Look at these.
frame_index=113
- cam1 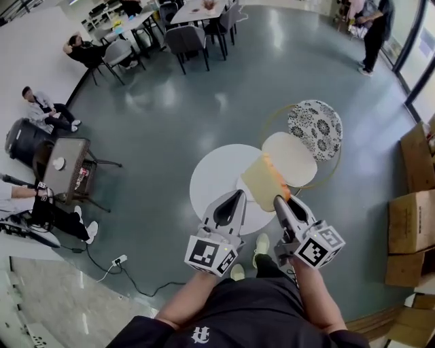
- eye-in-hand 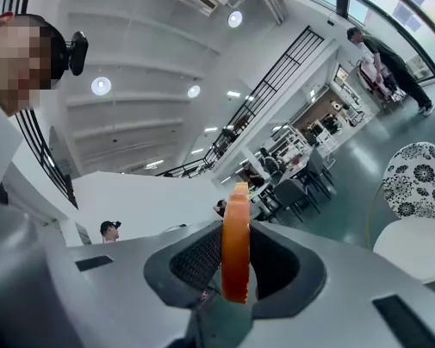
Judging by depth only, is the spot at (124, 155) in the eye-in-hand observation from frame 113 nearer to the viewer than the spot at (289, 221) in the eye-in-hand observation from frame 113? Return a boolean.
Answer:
false
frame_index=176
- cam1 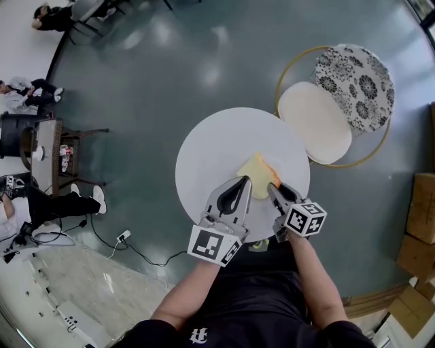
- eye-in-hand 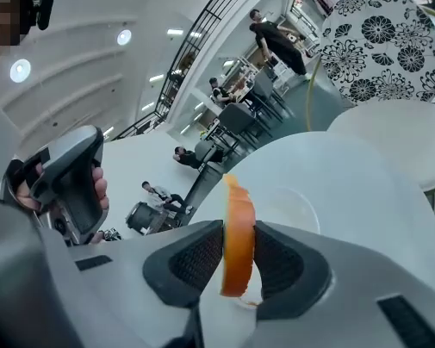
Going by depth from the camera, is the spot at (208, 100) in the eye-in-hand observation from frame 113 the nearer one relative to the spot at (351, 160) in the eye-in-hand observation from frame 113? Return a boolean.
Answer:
false
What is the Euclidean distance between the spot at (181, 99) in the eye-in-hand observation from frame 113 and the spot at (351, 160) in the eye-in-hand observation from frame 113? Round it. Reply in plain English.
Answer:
From the spot at (181, 99) in the eye-in-hand observation from frame 113 to the spot at (351, 160) in the eye-in-hand observation from frame 113 it is 674 cm.
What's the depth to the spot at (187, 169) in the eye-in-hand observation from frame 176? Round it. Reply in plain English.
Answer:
The camera depth at the spot at (187, 169) in the eye-in-hand observation from frame 176 is 406 cm.
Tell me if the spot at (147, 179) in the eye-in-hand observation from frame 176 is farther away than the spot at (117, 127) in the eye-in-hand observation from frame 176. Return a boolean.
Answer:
false
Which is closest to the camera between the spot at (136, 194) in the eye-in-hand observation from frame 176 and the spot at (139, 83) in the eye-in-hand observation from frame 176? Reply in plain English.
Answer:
When the spot at (136, 194) in the eye-in-hand observation from frame 176 and the spot at (139, 83) in the eye-in-hand observation from frame 176 are compared by distance to the camera, the closer is the spot at (136, 194) in the eye-in-hand observation from frame 176.
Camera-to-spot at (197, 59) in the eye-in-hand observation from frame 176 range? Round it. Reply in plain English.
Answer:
The range from the camera to the spot at (197, 59) in the eye-in-hand observation from frame 176 is 338 cm.
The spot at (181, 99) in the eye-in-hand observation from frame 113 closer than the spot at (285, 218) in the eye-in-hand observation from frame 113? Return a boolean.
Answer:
false
